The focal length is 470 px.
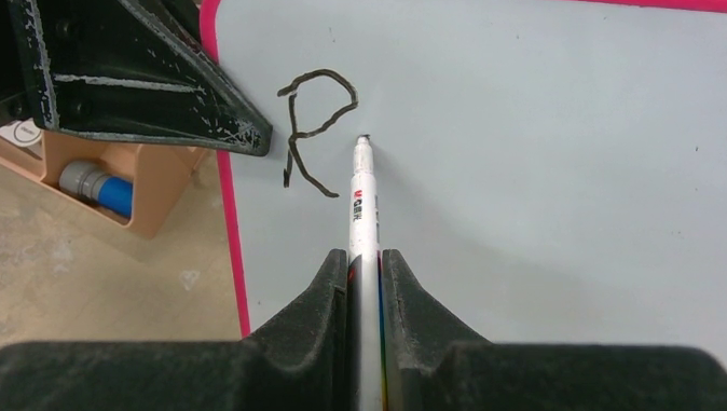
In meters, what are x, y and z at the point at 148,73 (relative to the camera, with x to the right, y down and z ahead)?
(-0.082, -0.050, 0.179)

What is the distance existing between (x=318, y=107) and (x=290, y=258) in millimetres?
84

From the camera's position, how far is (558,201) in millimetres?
211

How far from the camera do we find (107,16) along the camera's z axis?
16.8cm

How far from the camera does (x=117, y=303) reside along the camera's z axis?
0.38m

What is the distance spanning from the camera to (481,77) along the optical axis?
18.2cm

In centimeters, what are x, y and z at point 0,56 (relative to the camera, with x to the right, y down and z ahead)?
(-12.7, -5.2, 16.4)

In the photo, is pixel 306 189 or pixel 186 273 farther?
pixel 186 273

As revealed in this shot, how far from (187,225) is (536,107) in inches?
12.19

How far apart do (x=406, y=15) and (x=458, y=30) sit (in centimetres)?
2.0

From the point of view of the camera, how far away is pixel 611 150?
196 mm

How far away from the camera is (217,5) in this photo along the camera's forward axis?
0.567 feet

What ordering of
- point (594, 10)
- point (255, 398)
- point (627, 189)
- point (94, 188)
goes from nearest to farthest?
point (255, 398) < point (594, 10) < point (627, 189) < point (94, 188)

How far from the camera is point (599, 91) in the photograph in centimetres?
18.2

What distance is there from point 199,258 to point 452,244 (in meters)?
0.24

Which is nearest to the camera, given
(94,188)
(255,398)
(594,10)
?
(255,398)

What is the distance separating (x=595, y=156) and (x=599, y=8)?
0.201 ft

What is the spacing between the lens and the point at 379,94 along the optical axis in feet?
0.62

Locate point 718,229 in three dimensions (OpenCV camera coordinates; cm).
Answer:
(16.6, 1.1, 21.4)

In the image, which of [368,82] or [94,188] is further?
[94,188]

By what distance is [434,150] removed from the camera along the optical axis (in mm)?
201

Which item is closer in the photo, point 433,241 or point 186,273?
point 433,241
